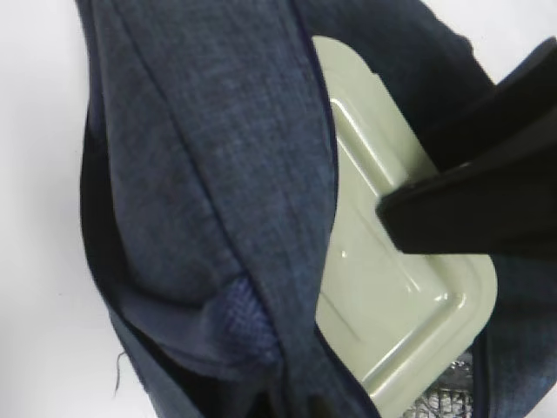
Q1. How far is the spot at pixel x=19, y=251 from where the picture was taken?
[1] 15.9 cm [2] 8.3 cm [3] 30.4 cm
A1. 3

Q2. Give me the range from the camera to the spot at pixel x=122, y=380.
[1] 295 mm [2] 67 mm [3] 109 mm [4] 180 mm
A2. 1

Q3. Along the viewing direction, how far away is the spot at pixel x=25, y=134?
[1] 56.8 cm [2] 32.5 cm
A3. 2

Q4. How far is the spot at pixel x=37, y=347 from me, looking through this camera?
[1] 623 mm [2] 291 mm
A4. 2

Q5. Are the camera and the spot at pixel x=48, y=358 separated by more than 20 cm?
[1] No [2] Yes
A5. 2

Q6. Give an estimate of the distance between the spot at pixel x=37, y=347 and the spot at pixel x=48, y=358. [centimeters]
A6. 1.0 cm.

